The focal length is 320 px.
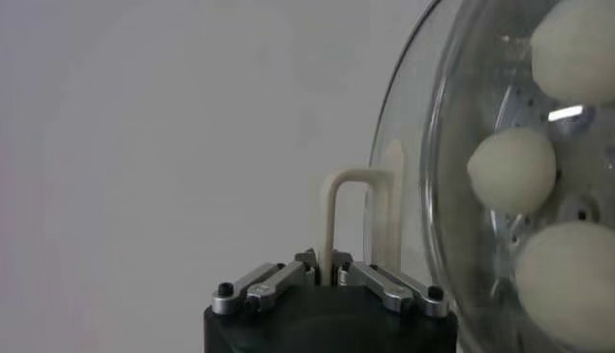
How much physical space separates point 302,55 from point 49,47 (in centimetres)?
39.8

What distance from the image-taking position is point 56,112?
49.4cm

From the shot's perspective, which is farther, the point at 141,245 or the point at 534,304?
the point at 141,245

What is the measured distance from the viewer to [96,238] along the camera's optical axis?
1.589 feet

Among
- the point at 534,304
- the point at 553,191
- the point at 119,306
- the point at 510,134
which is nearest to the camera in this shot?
the point at 534,304

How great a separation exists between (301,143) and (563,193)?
13.61 inches

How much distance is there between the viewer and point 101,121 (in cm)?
49.6

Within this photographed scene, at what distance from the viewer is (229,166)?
502 millimetres

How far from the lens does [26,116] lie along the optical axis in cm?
49.4

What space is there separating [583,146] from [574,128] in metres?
0.016

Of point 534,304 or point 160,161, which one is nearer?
point 534,304

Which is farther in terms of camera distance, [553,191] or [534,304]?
[553,191]

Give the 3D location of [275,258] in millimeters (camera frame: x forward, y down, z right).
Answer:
(490, 126, -49)

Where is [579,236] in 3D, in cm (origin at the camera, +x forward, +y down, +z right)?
(14.6, 2.8, 12.7)

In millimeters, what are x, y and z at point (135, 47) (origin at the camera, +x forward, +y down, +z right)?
(504, -204, -274)

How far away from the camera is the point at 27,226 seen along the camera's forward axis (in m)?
0.484

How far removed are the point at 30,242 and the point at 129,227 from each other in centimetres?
14.9

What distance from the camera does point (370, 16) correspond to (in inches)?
20.09

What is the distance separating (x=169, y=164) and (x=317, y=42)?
305 millimetres

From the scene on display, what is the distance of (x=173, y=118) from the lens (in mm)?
503

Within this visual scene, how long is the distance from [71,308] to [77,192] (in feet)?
0.569

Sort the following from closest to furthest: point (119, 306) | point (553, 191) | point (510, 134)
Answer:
point (553, 191) < point (510, 134) < point (119, 306)

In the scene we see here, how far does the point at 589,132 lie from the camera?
215mm
